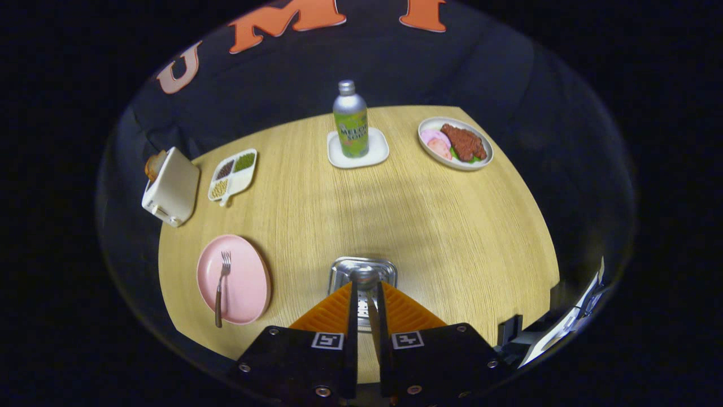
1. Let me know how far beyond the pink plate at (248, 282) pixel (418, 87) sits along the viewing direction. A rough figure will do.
8 inches
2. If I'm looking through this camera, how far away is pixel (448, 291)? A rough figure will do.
10 inches
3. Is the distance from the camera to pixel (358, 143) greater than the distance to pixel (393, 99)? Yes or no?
no
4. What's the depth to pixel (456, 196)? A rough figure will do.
13 inches
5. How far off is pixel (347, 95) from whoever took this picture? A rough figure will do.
10 inches
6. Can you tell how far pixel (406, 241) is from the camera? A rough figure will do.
12 inches
